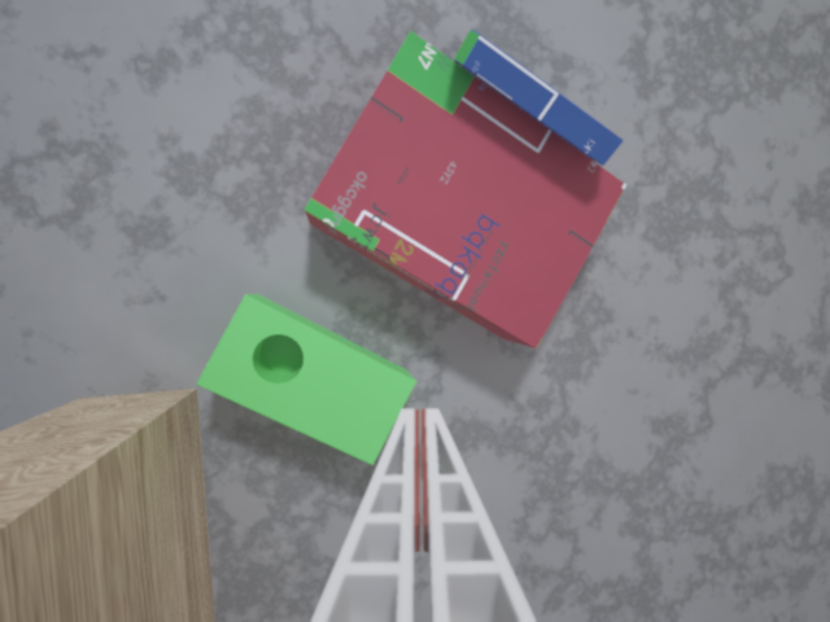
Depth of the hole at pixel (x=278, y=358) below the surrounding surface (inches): 0.9
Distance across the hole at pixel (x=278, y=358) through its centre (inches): 0.9
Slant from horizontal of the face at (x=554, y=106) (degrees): 29
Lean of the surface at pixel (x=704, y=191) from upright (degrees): 90
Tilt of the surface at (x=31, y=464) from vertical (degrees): 0
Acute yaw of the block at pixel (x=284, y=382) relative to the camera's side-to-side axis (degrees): 28
